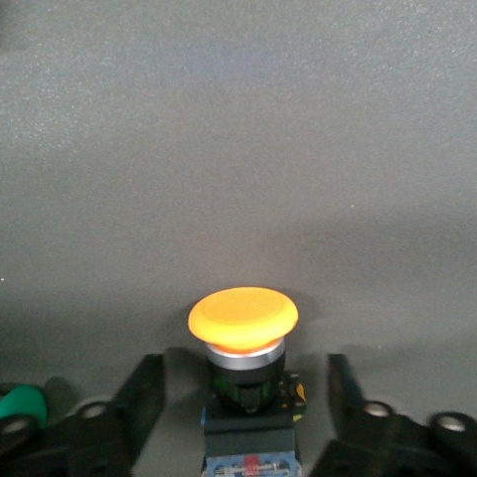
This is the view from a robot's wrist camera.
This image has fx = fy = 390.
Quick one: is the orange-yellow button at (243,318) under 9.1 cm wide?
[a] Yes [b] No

a

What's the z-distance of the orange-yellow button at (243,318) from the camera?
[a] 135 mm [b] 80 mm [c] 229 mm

a

